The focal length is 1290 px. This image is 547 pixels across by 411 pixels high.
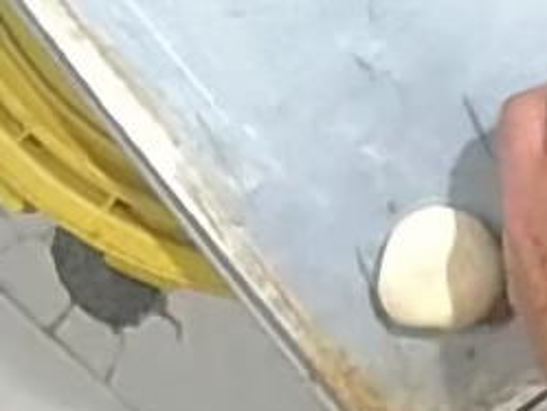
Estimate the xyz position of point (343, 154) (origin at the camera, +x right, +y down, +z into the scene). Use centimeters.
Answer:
(2.9, -2.1, 54.2)

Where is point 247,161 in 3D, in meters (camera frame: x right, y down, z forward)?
(-0.011, -0.019, 0.547)

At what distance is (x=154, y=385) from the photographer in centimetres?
118.1

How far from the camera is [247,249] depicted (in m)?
0.552

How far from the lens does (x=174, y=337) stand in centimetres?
116.8

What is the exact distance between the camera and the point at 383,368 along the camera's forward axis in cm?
55.8

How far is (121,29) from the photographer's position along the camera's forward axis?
544mm

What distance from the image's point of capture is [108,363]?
3.858ft

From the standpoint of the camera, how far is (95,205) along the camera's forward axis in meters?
0.612

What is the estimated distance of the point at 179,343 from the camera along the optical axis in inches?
45.97

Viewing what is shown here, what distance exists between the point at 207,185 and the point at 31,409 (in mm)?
699

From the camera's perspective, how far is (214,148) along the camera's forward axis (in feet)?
1.795

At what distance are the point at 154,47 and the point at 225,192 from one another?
68 millimetres

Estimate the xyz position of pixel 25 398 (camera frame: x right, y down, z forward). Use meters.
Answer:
(-0.224, 0.173, 1.192)
